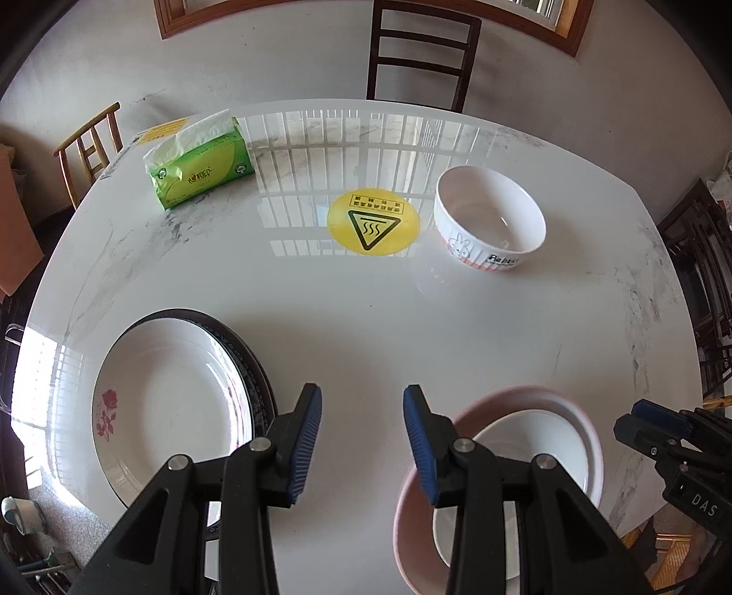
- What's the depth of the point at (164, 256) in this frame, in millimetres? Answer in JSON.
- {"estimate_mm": 265}
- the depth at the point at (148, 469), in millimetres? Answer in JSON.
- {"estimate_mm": 165}
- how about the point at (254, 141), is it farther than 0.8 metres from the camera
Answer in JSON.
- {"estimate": false}
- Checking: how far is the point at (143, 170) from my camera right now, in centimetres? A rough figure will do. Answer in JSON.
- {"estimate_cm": 34}
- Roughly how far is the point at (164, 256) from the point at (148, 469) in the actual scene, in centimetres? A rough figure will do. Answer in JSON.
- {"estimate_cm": 23}
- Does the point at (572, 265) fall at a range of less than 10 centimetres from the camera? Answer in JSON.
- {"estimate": false}
